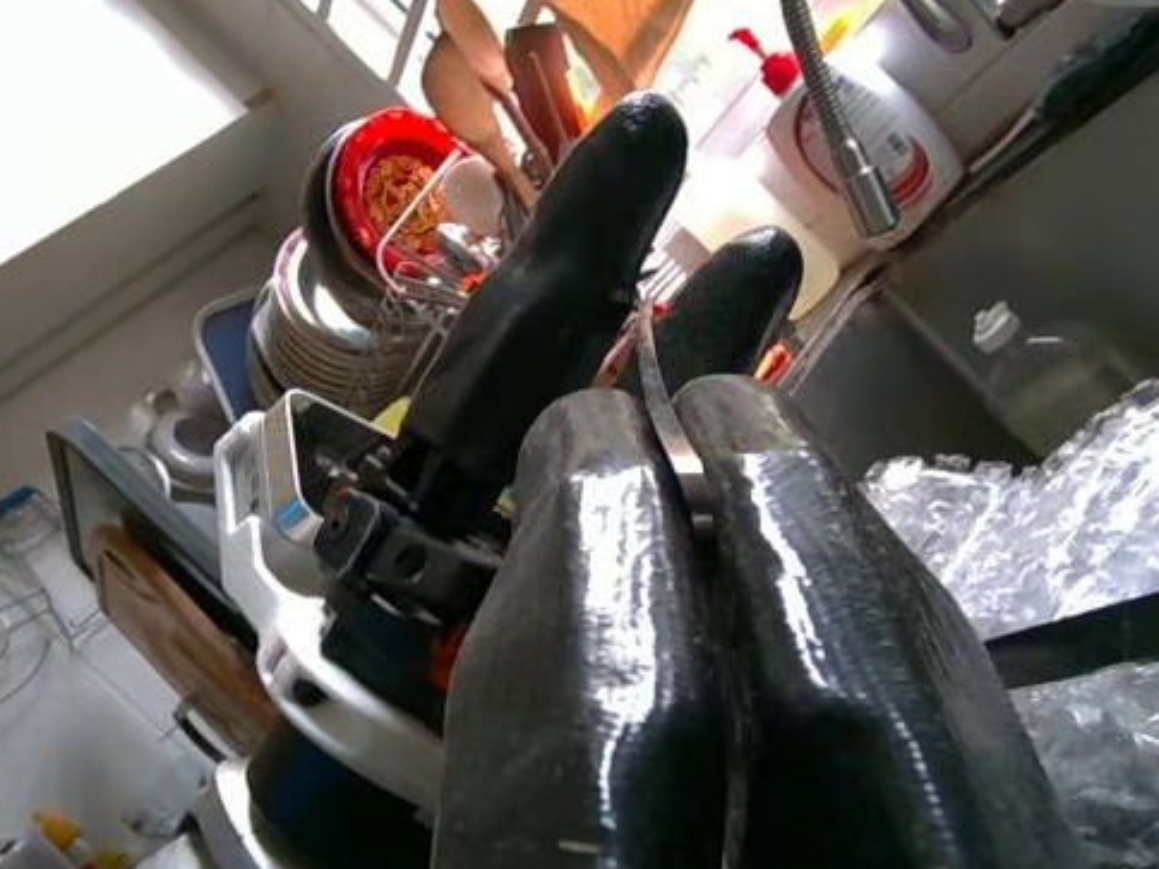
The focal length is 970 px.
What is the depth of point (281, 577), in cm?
18.3
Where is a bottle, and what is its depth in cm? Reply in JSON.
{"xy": [1061, 375], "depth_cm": 63.7}
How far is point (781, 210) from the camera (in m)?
0.766
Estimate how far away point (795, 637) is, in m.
0.059
